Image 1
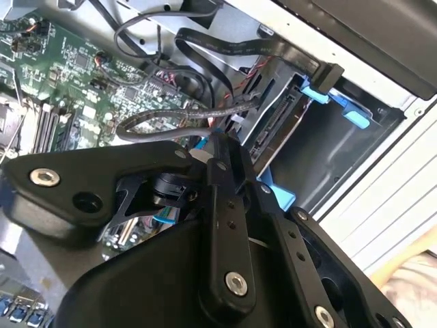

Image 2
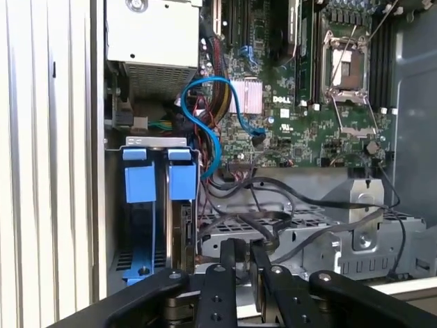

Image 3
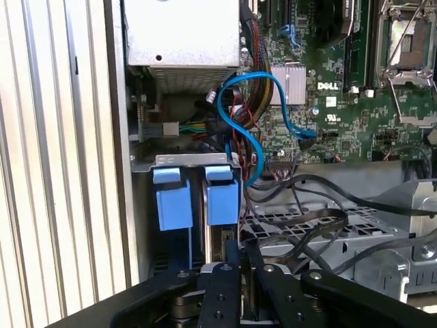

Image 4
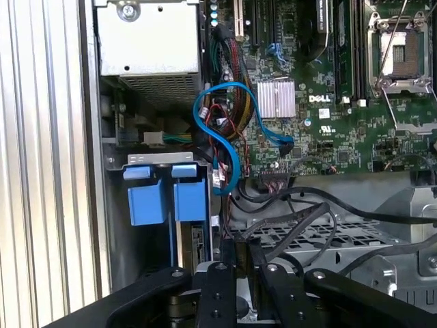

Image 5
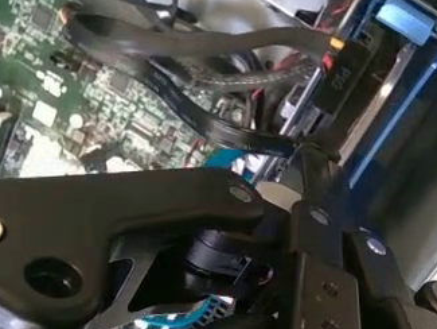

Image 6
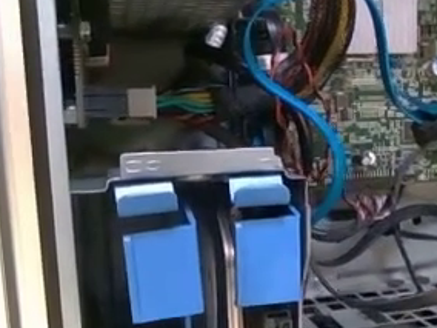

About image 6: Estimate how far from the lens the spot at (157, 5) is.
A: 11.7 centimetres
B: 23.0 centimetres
B

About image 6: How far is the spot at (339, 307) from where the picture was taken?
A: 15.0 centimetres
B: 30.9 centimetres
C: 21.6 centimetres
B

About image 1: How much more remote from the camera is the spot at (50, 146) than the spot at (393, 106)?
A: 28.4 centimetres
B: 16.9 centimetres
B

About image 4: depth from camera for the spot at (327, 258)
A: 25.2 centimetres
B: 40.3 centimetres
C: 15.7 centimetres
A

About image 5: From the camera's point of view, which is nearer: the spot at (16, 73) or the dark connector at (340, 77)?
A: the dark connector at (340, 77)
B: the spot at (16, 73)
A

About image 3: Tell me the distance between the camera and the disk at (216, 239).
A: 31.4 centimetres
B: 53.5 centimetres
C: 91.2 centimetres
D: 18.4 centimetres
D

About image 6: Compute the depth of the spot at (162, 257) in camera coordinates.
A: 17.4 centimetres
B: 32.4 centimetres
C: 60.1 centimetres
A

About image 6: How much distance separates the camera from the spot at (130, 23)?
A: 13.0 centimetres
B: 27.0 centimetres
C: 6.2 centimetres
B

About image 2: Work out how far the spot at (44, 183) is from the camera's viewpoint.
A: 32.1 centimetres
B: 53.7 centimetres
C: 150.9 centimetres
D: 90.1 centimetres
A

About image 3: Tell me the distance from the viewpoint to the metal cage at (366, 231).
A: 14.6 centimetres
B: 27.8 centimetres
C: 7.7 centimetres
B

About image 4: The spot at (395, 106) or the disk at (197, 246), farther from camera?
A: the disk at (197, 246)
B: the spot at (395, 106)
B

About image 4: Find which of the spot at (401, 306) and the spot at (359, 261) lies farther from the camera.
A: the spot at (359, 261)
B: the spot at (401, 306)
A

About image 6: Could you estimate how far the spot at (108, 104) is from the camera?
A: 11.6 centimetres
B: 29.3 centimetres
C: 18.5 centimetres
C

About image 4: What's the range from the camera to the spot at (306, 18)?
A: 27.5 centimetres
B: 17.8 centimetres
A

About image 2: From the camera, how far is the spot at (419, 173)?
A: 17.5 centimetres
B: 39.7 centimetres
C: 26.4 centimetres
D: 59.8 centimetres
B

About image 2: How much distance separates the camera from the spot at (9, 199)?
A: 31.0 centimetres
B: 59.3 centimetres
A

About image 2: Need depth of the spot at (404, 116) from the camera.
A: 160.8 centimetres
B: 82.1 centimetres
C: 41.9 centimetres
C

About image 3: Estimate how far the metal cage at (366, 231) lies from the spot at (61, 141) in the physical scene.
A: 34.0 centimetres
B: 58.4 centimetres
A

